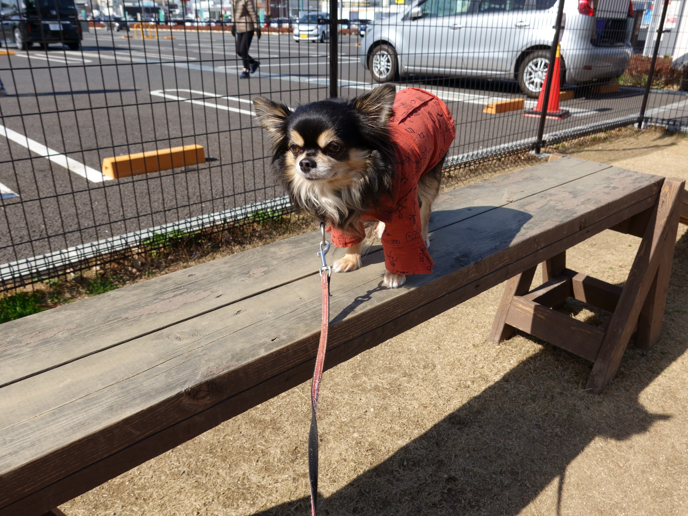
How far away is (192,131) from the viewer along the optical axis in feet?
23.0

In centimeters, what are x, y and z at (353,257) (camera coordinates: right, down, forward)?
(4, 0, 216)

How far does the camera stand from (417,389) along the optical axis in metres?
2.73

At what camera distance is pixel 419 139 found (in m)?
2.10

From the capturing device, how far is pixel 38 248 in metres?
3.76

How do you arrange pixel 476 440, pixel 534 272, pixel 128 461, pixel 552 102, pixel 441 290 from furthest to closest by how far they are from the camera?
pixel 552 102 → pixel 534 272 → pixel 476 440 → pixel 441 290 → pixel 128 461

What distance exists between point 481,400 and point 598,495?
70 centimetres

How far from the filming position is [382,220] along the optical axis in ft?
6.25

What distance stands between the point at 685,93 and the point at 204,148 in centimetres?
1016

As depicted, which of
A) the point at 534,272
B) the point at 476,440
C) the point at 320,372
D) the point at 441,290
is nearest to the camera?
the point at 320,372

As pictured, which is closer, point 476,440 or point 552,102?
point 476,440

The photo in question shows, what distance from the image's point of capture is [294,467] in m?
2.27

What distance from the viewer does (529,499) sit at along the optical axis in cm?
209

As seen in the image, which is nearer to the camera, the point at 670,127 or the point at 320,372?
the point at 320,372

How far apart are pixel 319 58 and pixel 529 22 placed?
192 inches

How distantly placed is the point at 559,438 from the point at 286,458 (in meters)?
1.31

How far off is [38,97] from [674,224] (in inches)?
406

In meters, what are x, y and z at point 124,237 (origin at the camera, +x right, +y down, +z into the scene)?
(-1.59, -0.15, 3.64)

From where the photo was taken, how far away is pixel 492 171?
19.1 feet

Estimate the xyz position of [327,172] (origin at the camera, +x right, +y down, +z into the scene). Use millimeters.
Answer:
(-56, -298, 1742)

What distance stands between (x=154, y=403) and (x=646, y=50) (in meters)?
10.3

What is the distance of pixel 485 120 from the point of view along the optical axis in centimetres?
646

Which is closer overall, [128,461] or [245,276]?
[128,461]
